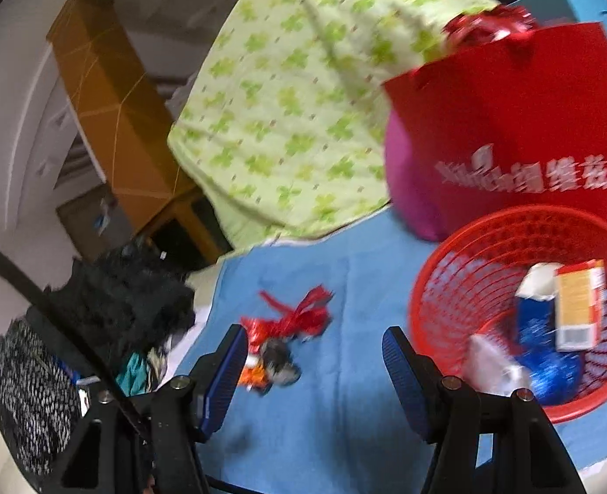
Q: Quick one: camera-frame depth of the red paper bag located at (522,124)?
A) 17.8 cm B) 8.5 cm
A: A)
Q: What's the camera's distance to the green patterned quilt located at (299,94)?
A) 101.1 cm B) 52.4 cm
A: A)
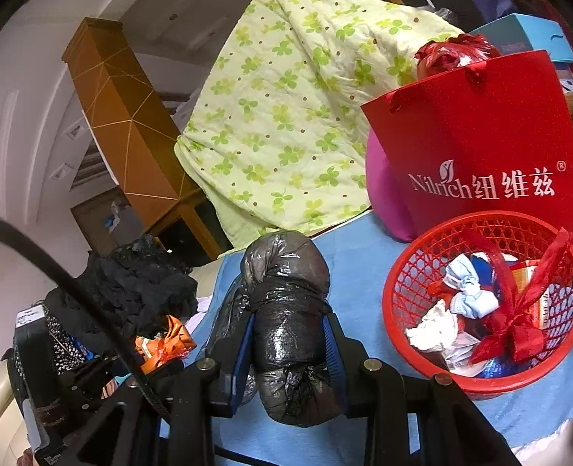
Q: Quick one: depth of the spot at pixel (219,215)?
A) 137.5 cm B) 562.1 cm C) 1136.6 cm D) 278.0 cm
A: A)
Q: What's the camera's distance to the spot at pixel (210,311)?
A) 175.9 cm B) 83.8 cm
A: B)
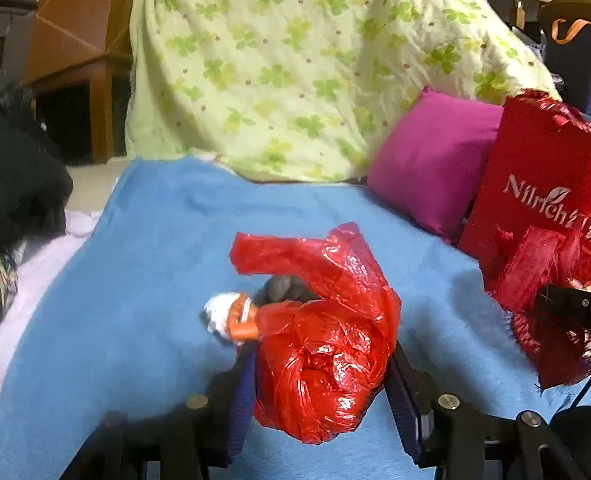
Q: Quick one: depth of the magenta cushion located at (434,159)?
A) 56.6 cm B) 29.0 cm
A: A)
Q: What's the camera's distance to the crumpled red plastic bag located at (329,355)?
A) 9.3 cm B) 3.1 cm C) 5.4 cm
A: A)
